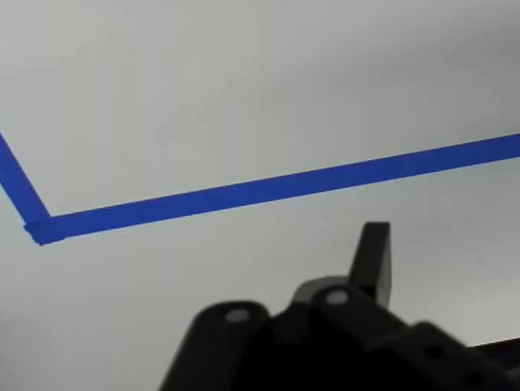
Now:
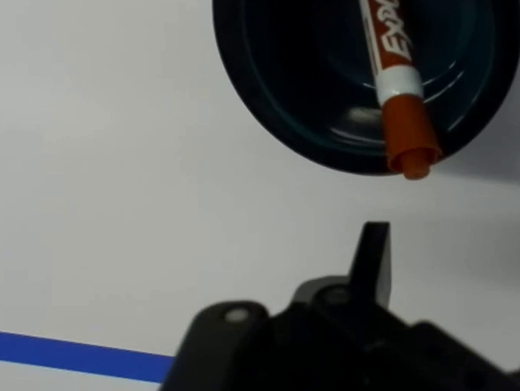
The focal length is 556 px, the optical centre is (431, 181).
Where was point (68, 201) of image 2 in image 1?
[69, 98]
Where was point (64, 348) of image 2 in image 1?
[113, 211]
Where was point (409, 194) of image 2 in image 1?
[297, 9]
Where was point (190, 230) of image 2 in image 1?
[160, 90]
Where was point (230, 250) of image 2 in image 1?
[193, 96]
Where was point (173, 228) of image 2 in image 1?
[148, 93]
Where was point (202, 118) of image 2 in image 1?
[132, 1]
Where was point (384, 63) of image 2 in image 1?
out of view
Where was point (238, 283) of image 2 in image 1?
[209, 120]
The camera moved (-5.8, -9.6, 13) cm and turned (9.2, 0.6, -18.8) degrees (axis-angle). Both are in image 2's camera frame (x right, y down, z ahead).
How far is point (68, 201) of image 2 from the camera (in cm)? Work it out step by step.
Same point in image 1: (69, 98)
Lens distortion: small
Without the rotation = (69, 98) rotated by (-9.2, -0.6, 18.8) degrees = (102, 76)
Parallax in y = 76 - 201 = -125 px
Pixels from centre = 76 - 181 = -105 px
Depth = (focal length · move down - pixels from centre · move ahead) / parallax = (556 · (-9.6) - (-105) · 13) / (-125) = (-5337.6 - (-1365)) / (-125) = -3972.6 / (-125) = 31.8 cm
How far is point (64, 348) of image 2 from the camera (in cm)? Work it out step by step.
Same point in image 1: (113, 211)
Lens distortion: small
Without the rotation = (113, 211) rotated by (-9.2, -0.6, 18.8) degrees = (96, 193)
Parallax in y = 193 - 348 = -155 px
Pixels from centre = 193 - 181 = 12 px
Depth = (focal length · move down - pixels from centre · move ahead) / parallax = (556 · (-9.6) - 12 · 13) / (-155) = (-5337.6 - 156) / (-155) = -5493.6 / (-155) = 35.4 cm
